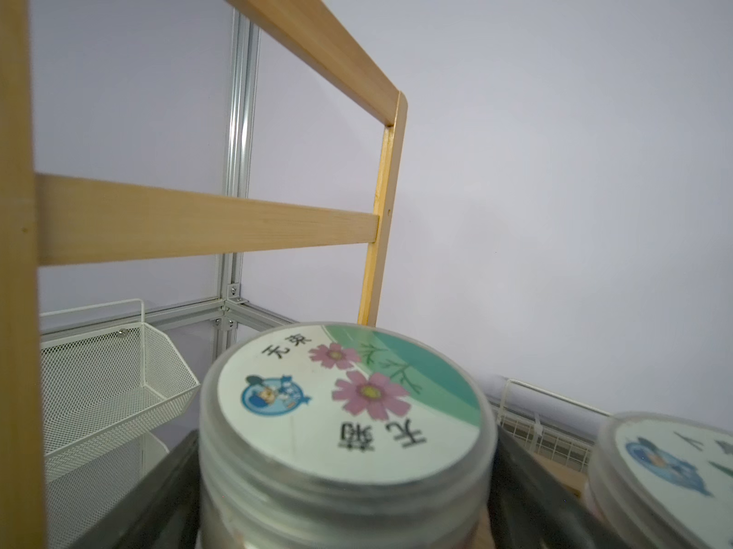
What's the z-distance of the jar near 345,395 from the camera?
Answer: About 83 mm
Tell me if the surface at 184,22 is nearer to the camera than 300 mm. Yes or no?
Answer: No
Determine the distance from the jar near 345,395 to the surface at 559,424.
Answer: About 390 mm
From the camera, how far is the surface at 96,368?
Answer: About 395 mm
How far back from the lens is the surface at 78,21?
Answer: About 326 mm
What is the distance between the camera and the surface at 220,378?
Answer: About 80 mm
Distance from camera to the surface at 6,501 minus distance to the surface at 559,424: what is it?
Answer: About -310 mm
